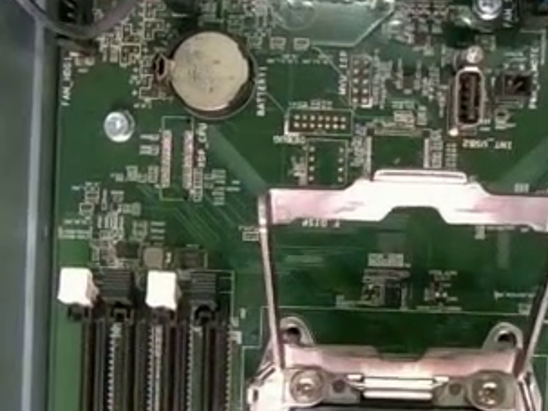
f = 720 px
The range from the camera to the point at (480,232) is 7.1 in.
As far as I can tell, the point at (297,288) is 7.4 in from the camera.
The straight-line distance between the point at (109,377) and the point at (71,353) is 0.5 in.
